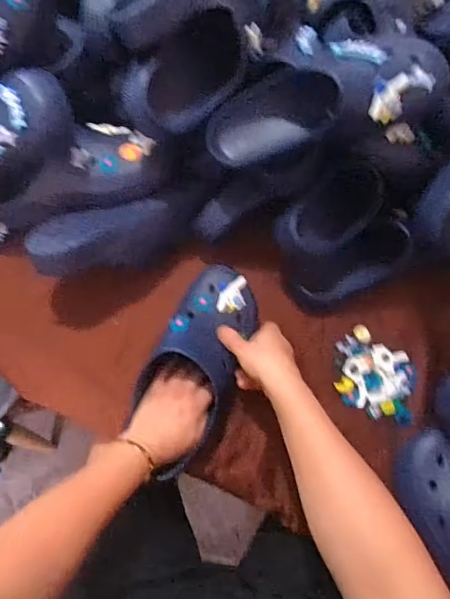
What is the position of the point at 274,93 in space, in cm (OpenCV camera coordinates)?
(6.1, -25.6, 55.1)

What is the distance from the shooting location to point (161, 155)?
24.36 inches

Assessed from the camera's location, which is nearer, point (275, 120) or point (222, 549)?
point (275, 120)

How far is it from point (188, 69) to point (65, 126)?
18.1 cm

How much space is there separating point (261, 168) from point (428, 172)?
0.219 meters

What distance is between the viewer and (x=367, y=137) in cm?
58.4

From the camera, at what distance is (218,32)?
0.539 metres

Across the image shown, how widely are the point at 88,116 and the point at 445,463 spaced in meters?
0.663

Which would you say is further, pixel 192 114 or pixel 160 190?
pixel 160 190

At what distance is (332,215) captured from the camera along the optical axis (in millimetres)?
627

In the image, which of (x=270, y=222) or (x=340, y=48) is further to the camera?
(x=270, y=222)

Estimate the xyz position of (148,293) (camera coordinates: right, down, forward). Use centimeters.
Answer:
(-11.6, -0.9, 67.5)

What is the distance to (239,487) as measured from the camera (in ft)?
1.911

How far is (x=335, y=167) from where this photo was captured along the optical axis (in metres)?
0.606

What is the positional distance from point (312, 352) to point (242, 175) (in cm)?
27.3

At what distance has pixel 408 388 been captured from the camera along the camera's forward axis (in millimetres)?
630

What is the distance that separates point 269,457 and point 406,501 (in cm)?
17.4

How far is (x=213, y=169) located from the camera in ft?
2.093

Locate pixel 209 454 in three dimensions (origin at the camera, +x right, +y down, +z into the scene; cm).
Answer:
(-2.1, 20.2, 59.0)

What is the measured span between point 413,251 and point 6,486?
109.0 centimetres

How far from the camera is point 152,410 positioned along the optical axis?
0.553 metres
